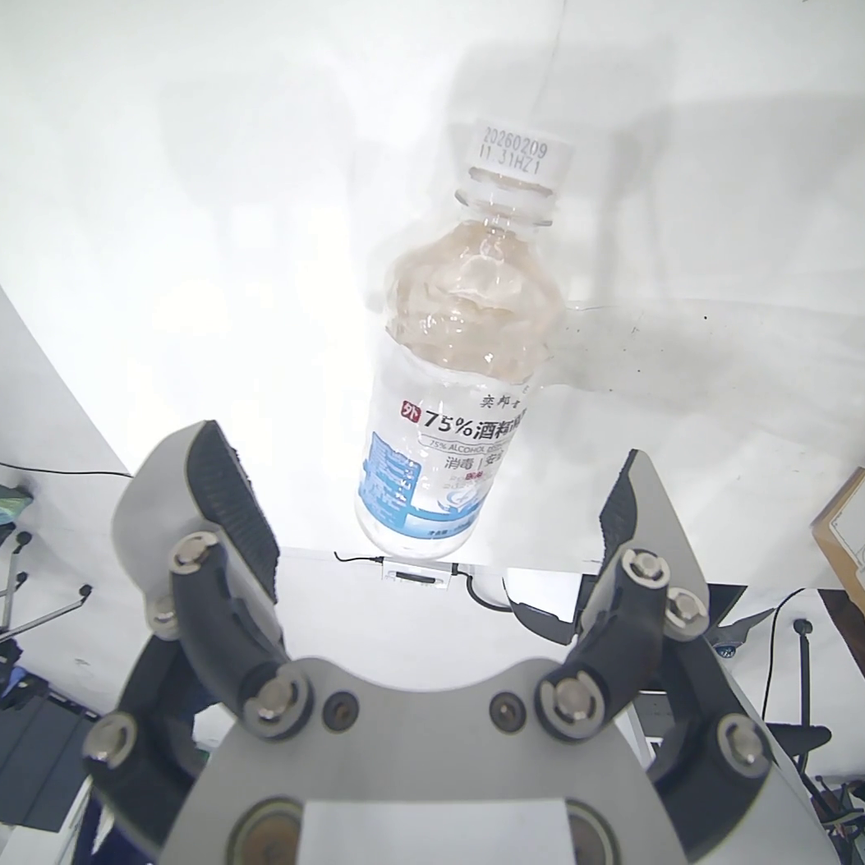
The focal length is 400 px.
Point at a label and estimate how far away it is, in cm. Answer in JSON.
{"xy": [440, 430], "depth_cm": 14.1}
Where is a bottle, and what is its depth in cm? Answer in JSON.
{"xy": [473, 303], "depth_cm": 12.5}
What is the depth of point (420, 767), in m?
0.049
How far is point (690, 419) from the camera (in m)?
0.197
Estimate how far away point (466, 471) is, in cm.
15.4
